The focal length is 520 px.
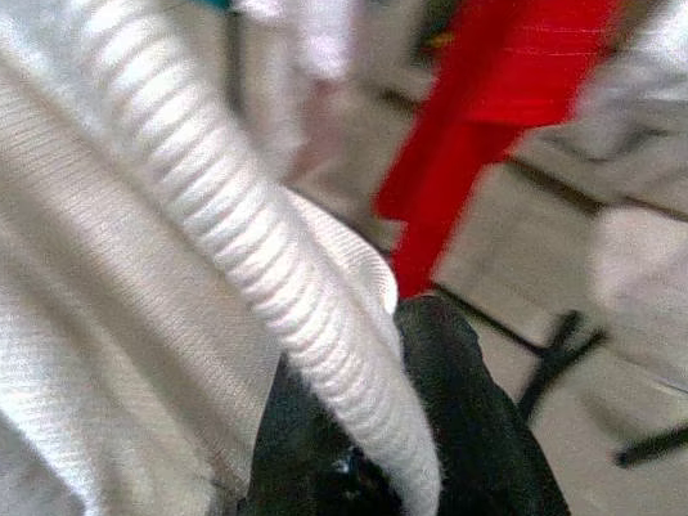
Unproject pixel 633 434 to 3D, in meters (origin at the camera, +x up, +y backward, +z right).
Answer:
(-0.292, -0.856, 0.479)

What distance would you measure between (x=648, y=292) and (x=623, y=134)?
0.145 meters

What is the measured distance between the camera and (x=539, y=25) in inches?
13.86

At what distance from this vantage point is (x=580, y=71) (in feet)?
1.224

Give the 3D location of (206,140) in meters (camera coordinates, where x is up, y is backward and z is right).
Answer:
(0.020, -0.088, -0.023)

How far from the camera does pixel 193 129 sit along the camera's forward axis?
0.087 m

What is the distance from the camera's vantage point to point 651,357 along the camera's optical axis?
19.64 inches

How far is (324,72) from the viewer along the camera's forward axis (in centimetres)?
54.7

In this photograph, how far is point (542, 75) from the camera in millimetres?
373

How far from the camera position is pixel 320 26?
51.3 centimetres

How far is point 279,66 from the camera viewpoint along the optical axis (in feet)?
1.966

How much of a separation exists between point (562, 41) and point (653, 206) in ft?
0.858

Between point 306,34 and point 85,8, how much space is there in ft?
1.557

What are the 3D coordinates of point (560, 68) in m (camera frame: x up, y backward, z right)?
(0.133, -0.369, 0.152)

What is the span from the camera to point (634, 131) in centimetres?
46.0
